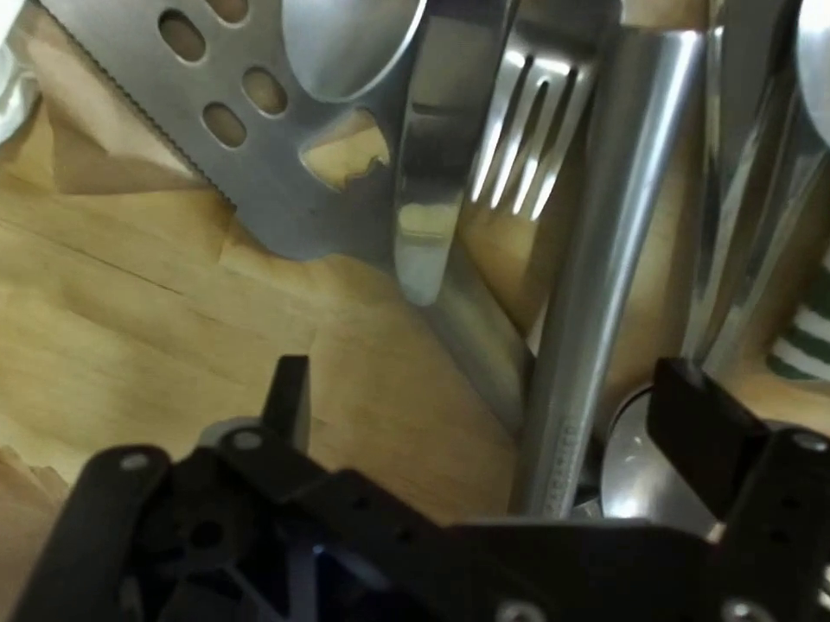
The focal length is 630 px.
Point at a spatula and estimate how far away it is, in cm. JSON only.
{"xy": [296, 208], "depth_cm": 20.7}
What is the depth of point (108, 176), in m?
0.209
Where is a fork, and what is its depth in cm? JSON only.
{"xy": [562, 39], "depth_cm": 17.0}
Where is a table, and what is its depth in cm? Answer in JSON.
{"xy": [103, 346], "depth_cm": 25.1}
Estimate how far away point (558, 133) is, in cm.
18.1
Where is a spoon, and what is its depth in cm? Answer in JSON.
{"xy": [354, 43], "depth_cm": 17.0}
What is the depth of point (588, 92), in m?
0.174
